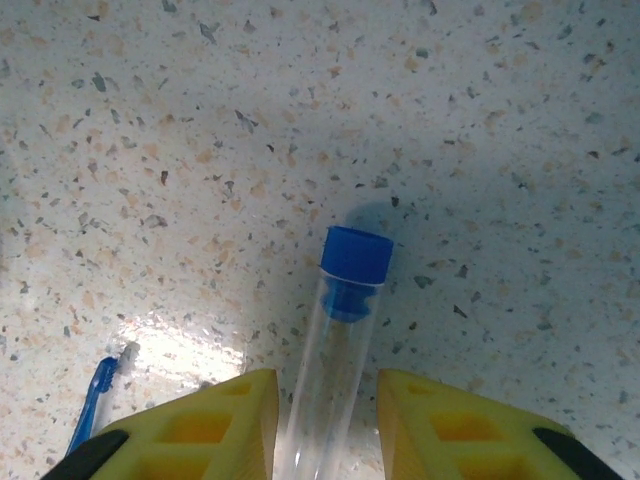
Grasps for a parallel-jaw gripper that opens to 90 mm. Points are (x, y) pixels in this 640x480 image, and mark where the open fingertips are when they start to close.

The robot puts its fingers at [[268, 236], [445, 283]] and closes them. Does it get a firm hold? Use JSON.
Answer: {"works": true}

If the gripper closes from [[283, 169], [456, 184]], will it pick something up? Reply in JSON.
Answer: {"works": false, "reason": "misses"}

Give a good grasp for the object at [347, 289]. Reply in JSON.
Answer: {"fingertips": [[282, 258], [428, 278]]}

